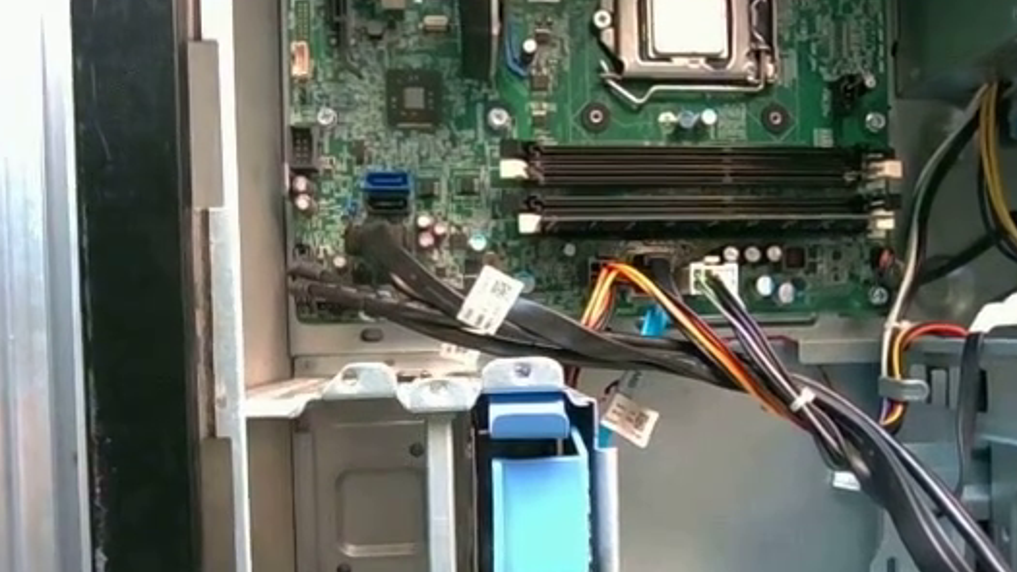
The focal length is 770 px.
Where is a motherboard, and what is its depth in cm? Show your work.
Location: (556, 76)
Endpoints: (287, 99), (888, 99)
Apparent size = 888 − 287 = 601 px
Physical size ≈ 24.4 cm
Distance = focal length × physical size / apparent size = 770 × 24.4 / 601 = 31.3 cm
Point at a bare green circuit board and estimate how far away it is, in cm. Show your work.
Location: (380, 95)
Endpoints: (289, 98), (888, 98)
Apparent size = 888 − 289 = 599 px
Physical size ≈ 24.3 cm
Distance = focal length × physical size / apparent size = 770 × 24.3 / 599 = 31.2 cm
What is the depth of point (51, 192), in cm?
29.8
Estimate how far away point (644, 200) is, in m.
0.30
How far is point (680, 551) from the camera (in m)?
0.33
